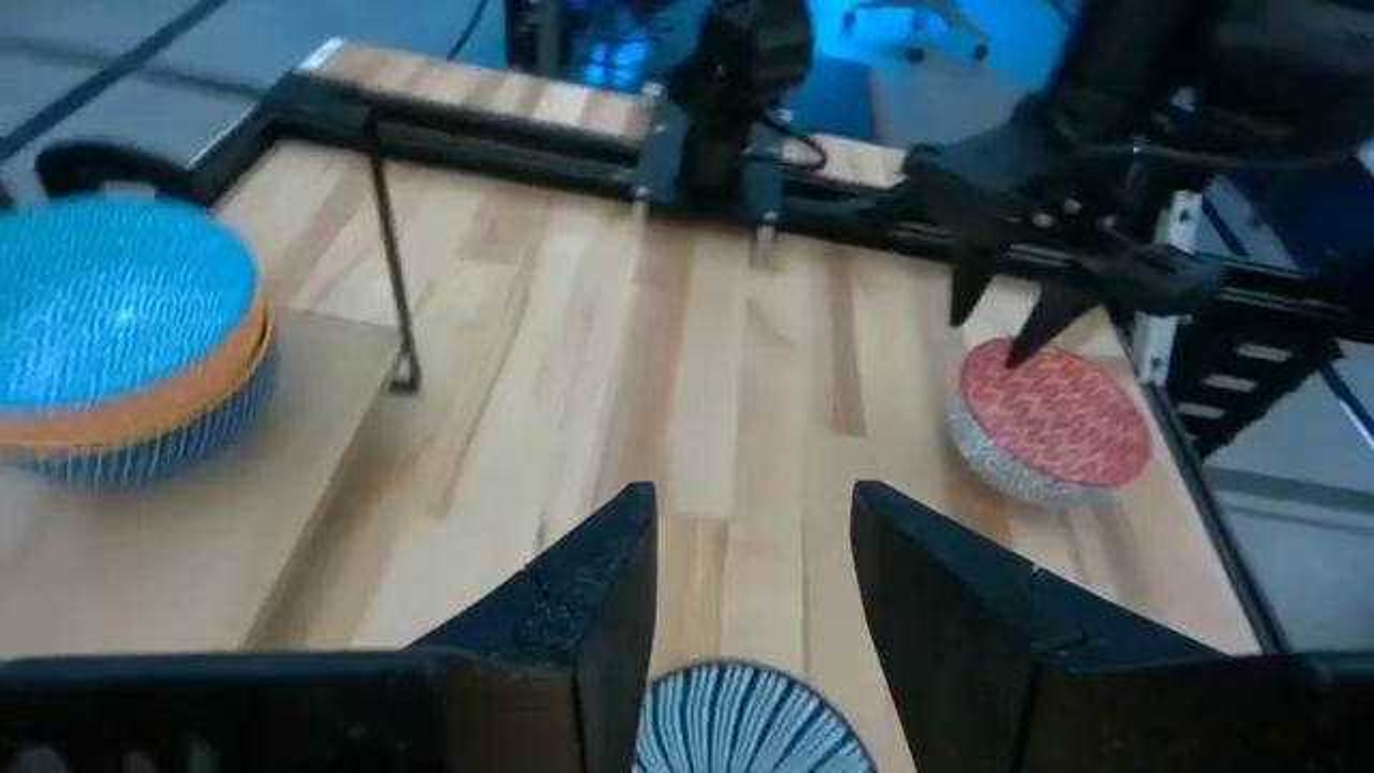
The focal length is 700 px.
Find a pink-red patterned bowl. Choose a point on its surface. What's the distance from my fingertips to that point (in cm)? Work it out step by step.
Where the fingertips would meet: at (757, 514), depth ≈ 11.0 cm
Pink-red patterned bowl: at (1055, 419), depth ≈ 47.2 cm
Forward = object depth − fingertip depth = 47.2 − 11.0 = 36.2 cm
Right of the fingertips ≈ 23.7 cm
Down from the fingertips ≈ -0.1 cm
Straight-line distance = √(forward² + right² + down²) = √(36.2² + 23.7² + (-0.1)²) = 43.3 cm
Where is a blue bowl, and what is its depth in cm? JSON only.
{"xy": [119, 301], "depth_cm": 27.5}
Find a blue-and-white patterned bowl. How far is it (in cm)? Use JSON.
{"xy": [739, 726], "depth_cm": 29.3}
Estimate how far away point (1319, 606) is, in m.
1.559
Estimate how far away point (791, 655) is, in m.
0.362
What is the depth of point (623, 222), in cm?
59.9
